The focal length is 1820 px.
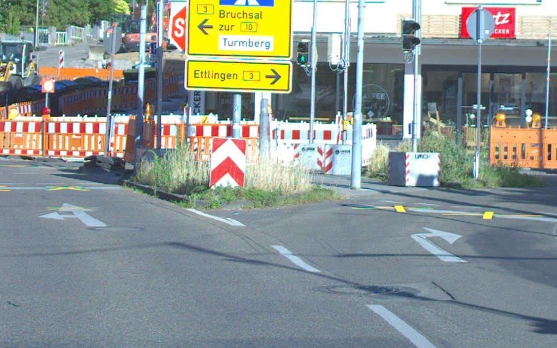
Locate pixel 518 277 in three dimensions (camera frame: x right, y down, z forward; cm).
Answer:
(217, 93, 1643)

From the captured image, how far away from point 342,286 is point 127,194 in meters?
14.1

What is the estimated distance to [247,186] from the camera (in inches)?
1055

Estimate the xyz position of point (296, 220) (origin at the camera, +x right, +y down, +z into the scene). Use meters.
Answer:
(0.24, 0.61, 23.83)

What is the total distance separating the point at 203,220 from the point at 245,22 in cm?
659

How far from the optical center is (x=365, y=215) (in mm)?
24962

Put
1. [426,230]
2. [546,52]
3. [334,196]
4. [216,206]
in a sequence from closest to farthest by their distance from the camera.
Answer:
[426,230] → [216,206] → [334,196] → [546,52]

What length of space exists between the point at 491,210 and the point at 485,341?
14.9 metres

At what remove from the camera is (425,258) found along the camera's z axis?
1839 cm

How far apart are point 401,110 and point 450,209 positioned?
22.4m

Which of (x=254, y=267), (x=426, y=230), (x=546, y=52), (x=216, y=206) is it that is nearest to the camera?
(x=254, y=267)

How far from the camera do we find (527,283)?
15848mm

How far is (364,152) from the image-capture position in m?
36.9

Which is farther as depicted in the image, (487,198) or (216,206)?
(487,198)

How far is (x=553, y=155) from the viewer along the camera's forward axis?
4218 cm

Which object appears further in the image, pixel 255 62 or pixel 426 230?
pixel 255 62

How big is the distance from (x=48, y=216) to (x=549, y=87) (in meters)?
30.9

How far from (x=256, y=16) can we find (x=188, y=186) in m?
2.93

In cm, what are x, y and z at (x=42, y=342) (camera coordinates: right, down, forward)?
(-149, 106, 1156)

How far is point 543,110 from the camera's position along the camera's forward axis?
1909 inches

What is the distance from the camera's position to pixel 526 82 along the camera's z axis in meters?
53.0

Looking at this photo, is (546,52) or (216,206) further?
(546,52)

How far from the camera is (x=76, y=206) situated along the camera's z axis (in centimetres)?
2619
